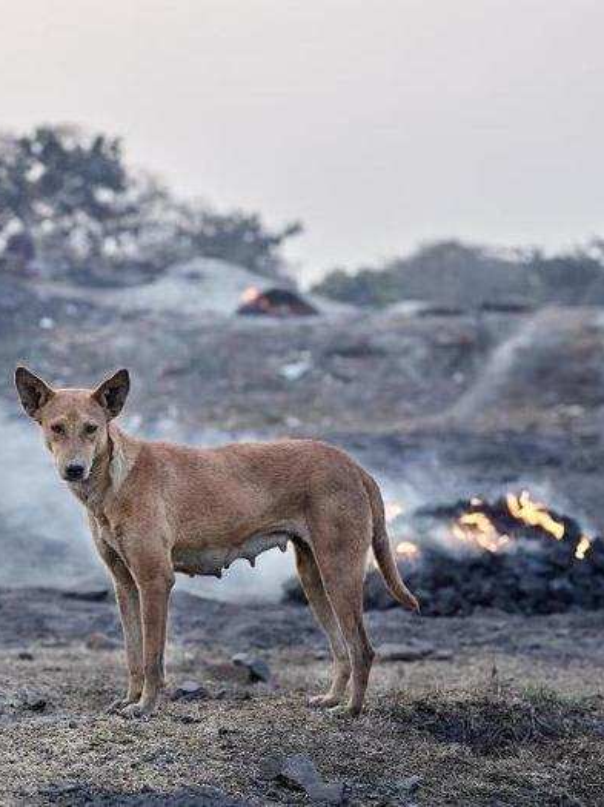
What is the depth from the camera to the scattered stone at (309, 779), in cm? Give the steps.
Opposite edges: (268, 759), (345, 798)
Real size across the line of sight ≈ 37.0 cm
Apparent size = sqrt((345 - 268)^2 + (798 - 759)^2) = 86 px
Focal length ≈ 1350 px
Distance from the camera = focal length * real size / apparent size = 1350 * 37.0 / 86 = 580.8 cm
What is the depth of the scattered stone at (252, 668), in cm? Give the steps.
Opposite edges: (238, 653), (266, 682)
Real size across the line of sight ≈ 25.9 cm
Apparent size = sqrt((266 - 238)^2 + (682 - 653)^2) = 40 px
Distance from the camera = focal length * real size / apparent size = 1350 * 25.9 / 40 = 874.1 cm
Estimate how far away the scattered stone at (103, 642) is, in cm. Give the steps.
Opposite edges: (85, 642), (121, 644)
Real size across the line of sight ≈ 27.7 cm
Apparent size = sqrt((121 - 85)^2 + (644 - 642)^2) = 36 px
Distance from the camera = focal length * real size / apparent size = 1350 * 27.7 / 36 = 1038.8 cm
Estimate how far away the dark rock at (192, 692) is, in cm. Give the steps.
Opposite edges: (169, 694), (209, 694)
Real size across the line of sight ≈ 23.3 cm
Apparent size = 209 - 169 = 40 px
Distance from the camera = focal length * real size / apparent size = 1350 * 23.3 / 40 = 786.4 cm
